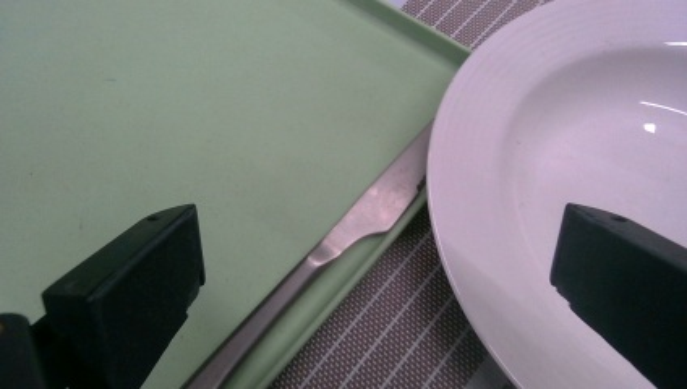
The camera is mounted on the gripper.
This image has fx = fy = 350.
depth to point (339, 205) - 17.3 cm
sensor-to-point (601, 72) distance - 16.9 cm
distance between point (601, 72) and point (339, 205) - 14.2 cm
point (652, 182) observed depth - 16.2 cm
